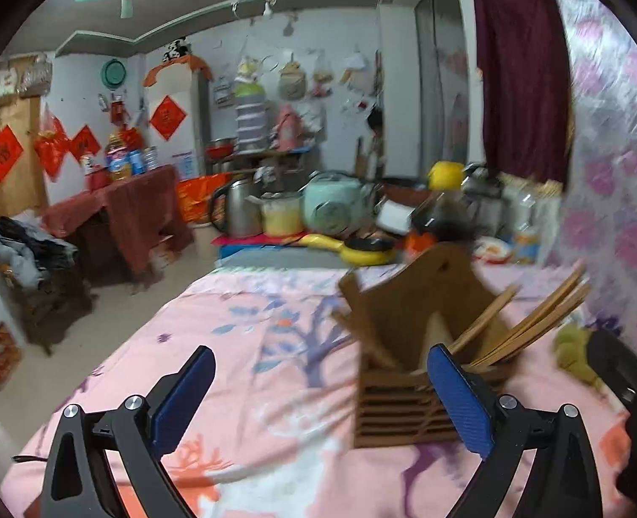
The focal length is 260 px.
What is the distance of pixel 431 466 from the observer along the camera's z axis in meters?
0.177

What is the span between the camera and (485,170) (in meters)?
0.792

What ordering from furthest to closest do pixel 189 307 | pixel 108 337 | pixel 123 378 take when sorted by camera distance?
pixel 108 337 > pixel 189 307 > pixel 123 378

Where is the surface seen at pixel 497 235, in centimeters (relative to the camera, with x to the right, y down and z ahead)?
(65.6, -9.8, 79.3)

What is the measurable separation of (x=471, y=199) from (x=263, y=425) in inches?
33.70

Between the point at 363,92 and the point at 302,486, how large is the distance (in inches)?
97.04

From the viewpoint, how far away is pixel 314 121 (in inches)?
79.96

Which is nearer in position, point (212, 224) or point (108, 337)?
point (212, 224)

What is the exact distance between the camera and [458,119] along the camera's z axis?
5.911ft

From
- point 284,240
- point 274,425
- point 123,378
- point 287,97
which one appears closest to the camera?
point 274,425

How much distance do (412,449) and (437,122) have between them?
232.3 centimetres

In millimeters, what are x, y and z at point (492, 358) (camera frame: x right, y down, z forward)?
(144, 81, 169)

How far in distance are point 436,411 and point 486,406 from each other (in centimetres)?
17.1

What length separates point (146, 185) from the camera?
1438 mm

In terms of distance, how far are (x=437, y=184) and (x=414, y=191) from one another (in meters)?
0.578

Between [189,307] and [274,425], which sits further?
[189,307]

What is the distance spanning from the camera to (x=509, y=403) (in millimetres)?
58

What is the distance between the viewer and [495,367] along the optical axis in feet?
0.552

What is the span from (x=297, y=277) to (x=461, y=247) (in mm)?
432

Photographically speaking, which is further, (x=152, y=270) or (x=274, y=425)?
(x=152, y=270)

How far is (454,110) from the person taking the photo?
1779 millimetres

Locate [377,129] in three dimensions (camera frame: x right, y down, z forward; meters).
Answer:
(0.509, -1.134, 2.027)

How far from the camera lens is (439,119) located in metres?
1.825
